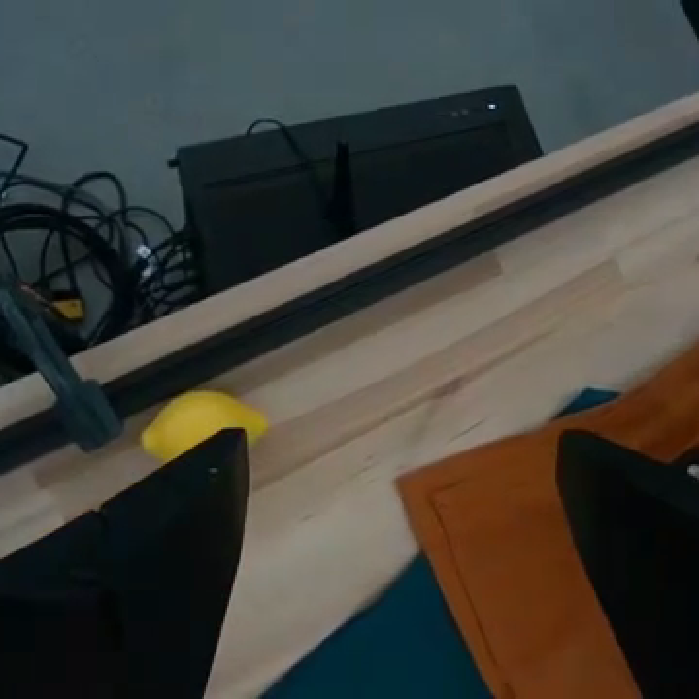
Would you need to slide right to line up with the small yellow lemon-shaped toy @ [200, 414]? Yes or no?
no
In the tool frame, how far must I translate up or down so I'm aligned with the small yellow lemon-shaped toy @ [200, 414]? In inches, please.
3.1 in down
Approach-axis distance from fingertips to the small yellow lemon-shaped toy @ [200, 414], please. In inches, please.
7.4 in
